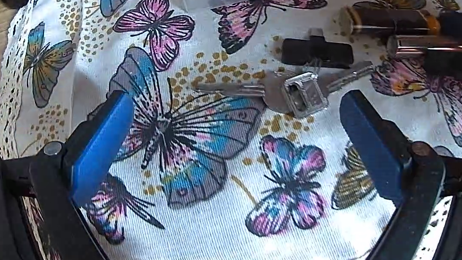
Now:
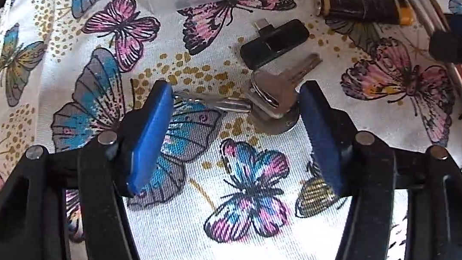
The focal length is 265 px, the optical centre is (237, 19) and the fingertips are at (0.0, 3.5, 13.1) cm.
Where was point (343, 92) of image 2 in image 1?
[373, 88]
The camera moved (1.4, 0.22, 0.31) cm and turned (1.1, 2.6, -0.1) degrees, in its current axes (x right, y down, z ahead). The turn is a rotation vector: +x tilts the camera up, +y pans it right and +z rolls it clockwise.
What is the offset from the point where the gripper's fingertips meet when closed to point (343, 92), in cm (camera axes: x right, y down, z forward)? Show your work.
Match in image 1: (373, 88)
Lens distortion: too large to triangulate
Depth ~ 13.7 cm
Right of the camera ~ 6.0 cm
Down from the camera ~ 4.1 cm
From the fingertips = (right, down, depth) - fingertips = (6.0, 4.1, 13.7) - (0.0, 3.5, 13.1) = (6.0, 0.6, 0.6) cm
Between the fingers? no
